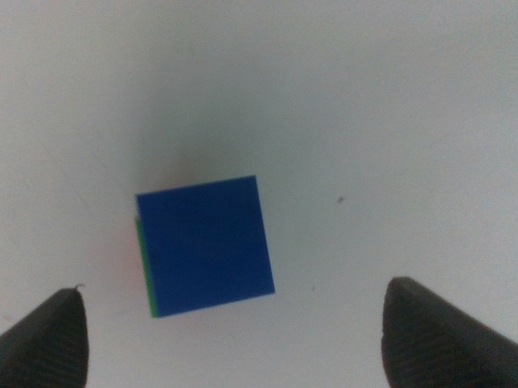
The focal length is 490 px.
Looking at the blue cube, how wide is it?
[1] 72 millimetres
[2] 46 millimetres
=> 2
